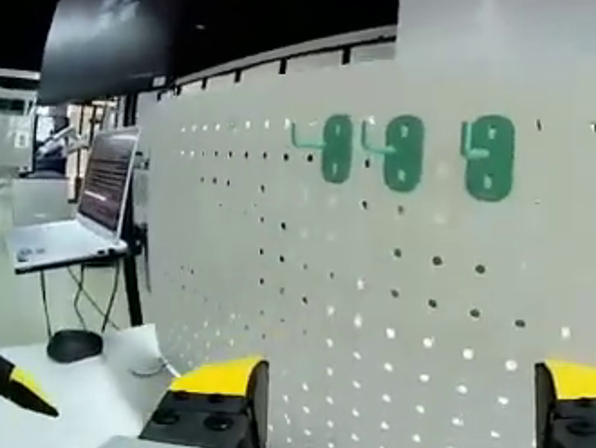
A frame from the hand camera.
> Need depth of the spot at pixel (94, 349) from the camera. Report lengths in cm. A rough figure will do. Digits only.
53
> how far the spot at pixel (466, 356) from the spot at pixel (138, 76)
Report lengths in cm. A rough figure will do. Digits only.
68
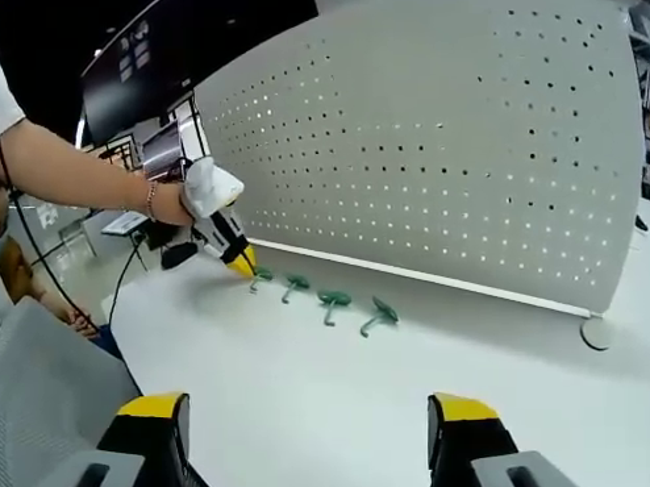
> Need depth of the spot at pixel (509, 104) from the camera. Report lengths in cm. A rough figure will do. Digits only.
21
> how far the spot at pixel (263, 431) from the spot at pixel (325, 244)
Report lengths in cm. A rough figure will do. Digits only.
31
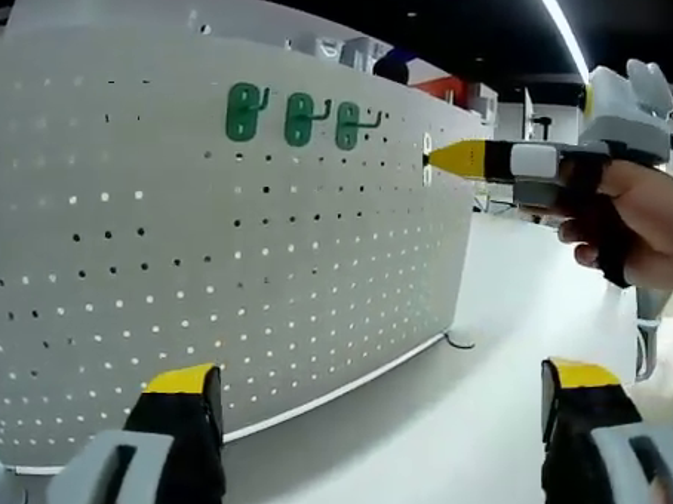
> Need depth of the spot at pixel (294, 205) from the camera. Report lengths in cm. A rough figure will do. Digits only.
27
> how far the spot at pixel (294, 205) from the spot at pixel (363, 375)
Report lengths in cm. A rough figure will do. Digits only.
26
